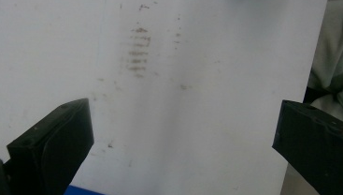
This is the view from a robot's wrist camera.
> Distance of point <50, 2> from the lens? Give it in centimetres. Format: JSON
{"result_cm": 30.6}
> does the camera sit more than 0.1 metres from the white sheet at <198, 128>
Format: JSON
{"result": true}
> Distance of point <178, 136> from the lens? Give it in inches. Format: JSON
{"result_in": 11.6}
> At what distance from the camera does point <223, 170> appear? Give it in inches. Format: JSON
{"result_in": 11.4}
